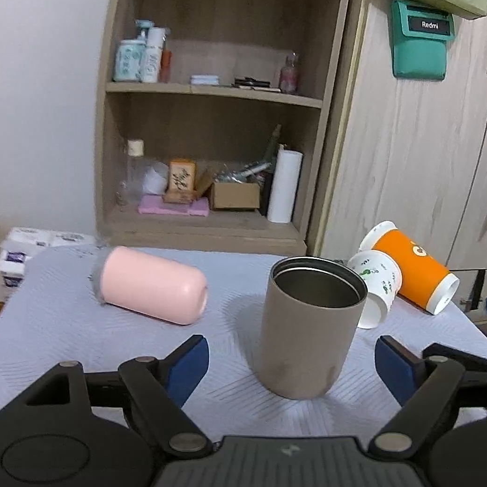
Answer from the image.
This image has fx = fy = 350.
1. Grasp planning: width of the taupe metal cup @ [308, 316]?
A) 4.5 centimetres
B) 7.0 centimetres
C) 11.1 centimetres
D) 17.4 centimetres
B)
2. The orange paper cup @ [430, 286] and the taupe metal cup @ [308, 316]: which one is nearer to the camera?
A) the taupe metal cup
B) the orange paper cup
A)
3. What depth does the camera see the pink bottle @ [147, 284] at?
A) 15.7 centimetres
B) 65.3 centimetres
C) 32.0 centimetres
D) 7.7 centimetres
C)
